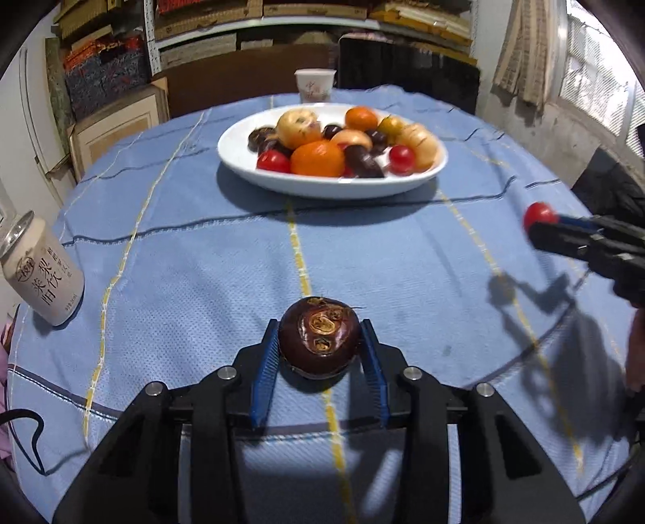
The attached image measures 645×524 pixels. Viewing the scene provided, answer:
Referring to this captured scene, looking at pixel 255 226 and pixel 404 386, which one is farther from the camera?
pixel 255 226

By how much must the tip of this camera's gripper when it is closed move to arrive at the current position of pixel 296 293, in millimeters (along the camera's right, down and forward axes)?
(-14, -18, 25)

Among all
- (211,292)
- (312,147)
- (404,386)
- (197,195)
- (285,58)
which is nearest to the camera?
(404,386)

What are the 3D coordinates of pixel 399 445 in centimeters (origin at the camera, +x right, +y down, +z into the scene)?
(4.1, 9.1, 9.7)

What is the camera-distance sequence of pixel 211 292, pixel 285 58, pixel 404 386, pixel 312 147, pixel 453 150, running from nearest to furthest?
pixel 404 386 < pixel 211 292 < pixel 312 147 < pixel 453 150 < pixel 285 58

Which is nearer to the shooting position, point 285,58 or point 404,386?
point 404,386

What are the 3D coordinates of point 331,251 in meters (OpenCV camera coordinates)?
(0.009, -0.010, 0.177)

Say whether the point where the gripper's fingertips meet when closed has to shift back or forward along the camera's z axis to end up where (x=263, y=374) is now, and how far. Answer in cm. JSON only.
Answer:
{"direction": "back", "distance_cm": 4.7}

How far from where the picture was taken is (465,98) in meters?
1.137

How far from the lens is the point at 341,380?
121 millimetres

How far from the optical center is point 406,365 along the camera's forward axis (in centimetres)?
8.4

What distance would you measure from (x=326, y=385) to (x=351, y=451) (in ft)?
0.127

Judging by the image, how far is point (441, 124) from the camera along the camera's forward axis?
0.402 metres

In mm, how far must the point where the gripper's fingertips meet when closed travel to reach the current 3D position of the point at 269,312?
34

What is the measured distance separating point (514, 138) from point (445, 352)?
67.97 inches

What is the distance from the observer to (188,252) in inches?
6.92

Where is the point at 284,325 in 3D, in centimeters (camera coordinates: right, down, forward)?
(-1.6, 2.8, 11.4)

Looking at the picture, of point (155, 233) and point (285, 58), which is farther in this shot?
point (285, 58)

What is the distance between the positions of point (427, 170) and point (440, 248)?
9.6 cm

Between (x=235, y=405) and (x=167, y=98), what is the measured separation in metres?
1.353

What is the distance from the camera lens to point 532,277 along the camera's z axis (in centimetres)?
16.3

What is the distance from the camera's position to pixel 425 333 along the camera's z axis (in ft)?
0.453

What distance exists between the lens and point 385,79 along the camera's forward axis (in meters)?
1.222

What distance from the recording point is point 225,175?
0.810 feet

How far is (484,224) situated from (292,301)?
7.82 inches

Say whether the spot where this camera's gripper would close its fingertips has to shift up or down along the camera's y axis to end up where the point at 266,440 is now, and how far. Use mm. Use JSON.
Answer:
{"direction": "down", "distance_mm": 52}

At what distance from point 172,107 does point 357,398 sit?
1354 mm
